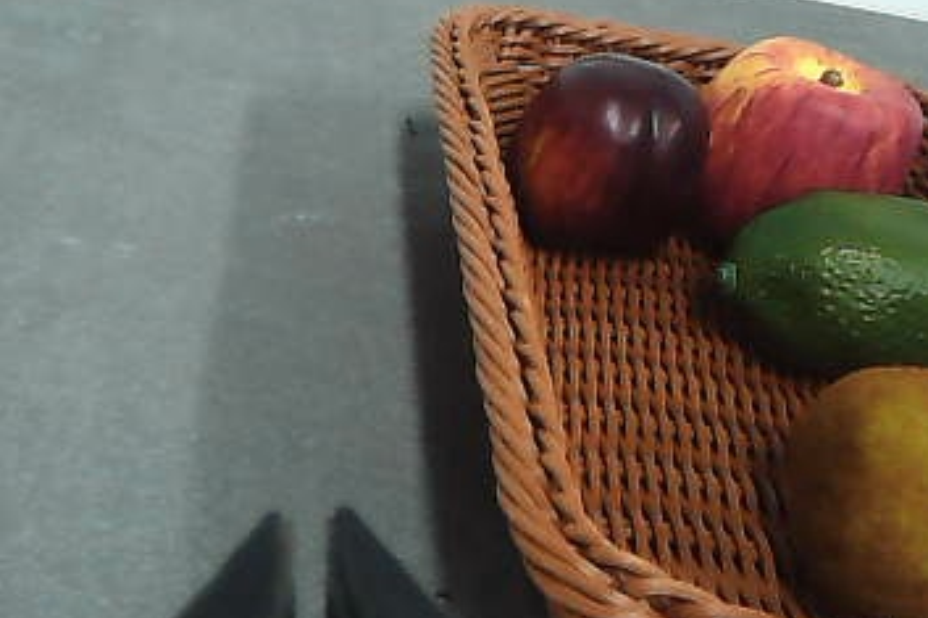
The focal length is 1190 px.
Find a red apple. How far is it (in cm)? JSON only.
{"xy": [803, 119], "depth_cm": 37.3}
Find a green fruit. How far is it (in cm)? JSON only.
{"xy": [850, 282], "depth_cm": 33.5}
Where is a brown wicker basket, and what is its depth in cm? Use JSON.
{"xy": [640, 422], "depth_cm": 32.8}
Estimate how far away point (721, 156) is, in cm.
38.9
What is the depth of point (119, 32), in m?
0.506
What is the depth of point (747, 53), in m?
0.404
